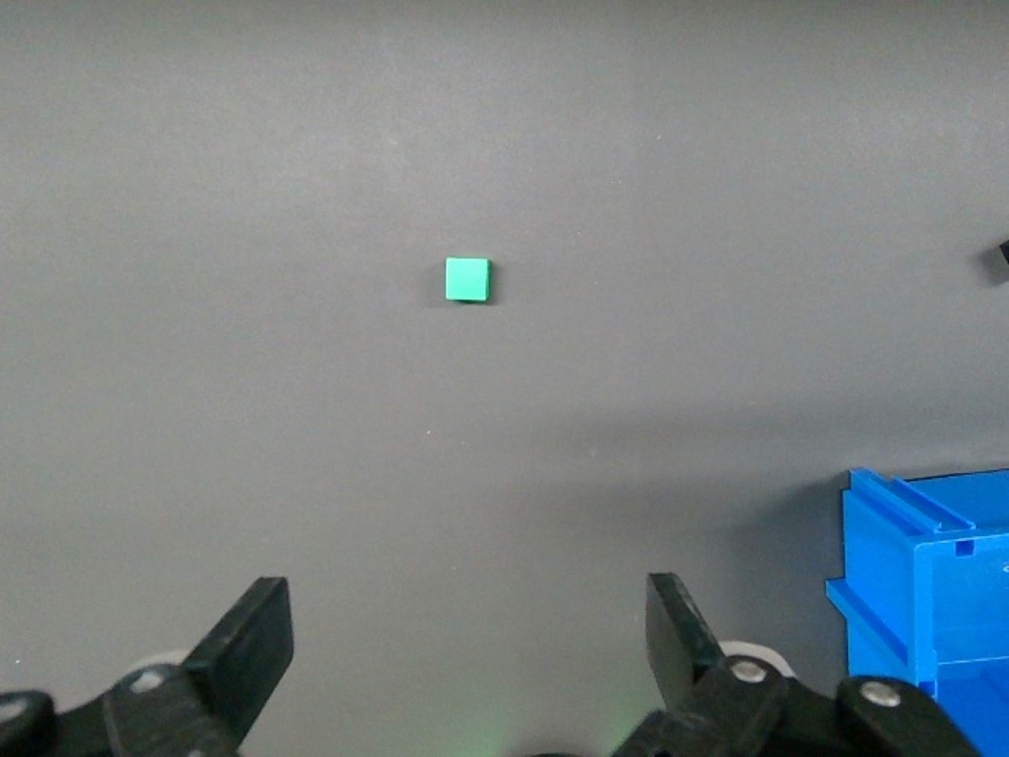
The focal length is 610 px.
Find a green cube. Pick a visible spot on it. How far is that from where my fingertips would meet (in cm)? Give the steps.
Where the fingertips would meet: at (471, 616), depth ≈ 16.4 cm
Green cube: at (467, 275), depth ≈ 53.1 cm
Forward = object depth − fingertip depth = 53.1 − 16.4 = 36.7 cm
Right of the fingertips ≈ -2.6 cm
Down from the fingertips ≈ -15.8 cm
Total distance = √(forward² + right² + down²) = √(36.7² + (-2.6)² + (-15.8)²) = 40.0 cm
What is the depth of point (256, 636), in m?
0.13
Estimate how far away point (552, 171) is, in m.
0.54
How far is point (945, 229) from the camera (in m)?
0.54
